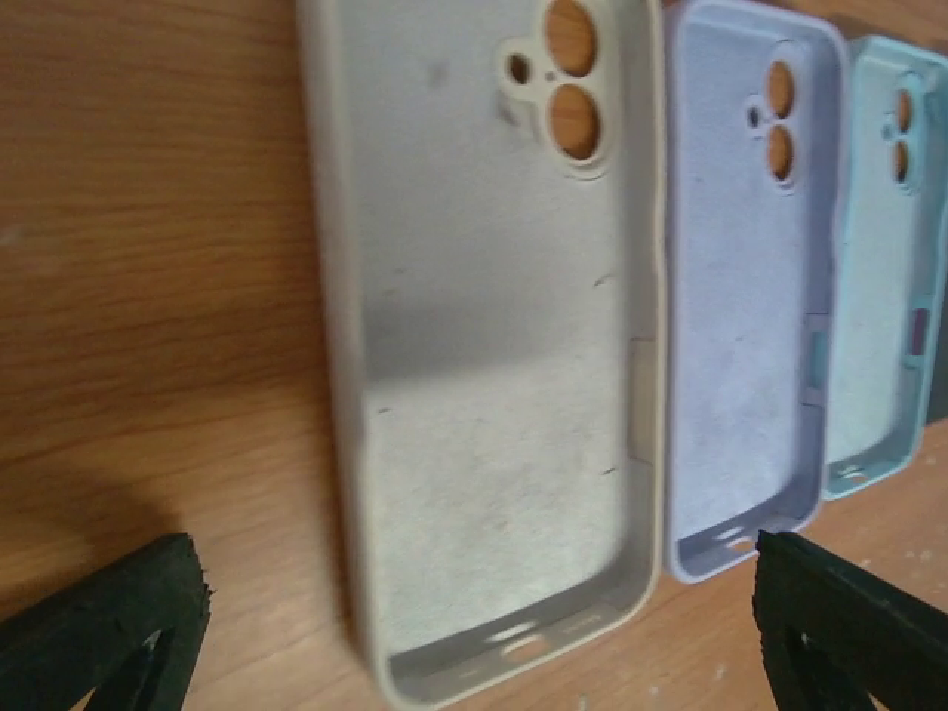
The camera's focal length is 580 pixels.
(1) Compared with the spot now at the image centre, does the empty lavender case seen at (748, 282) slip out of the picture later or earlier when the camera turns right?
Solution: later
(2) Would lifting the empty lavender case seen at (748, 282) straight up in the picture leave it on the right side of the image?
Solution: yes
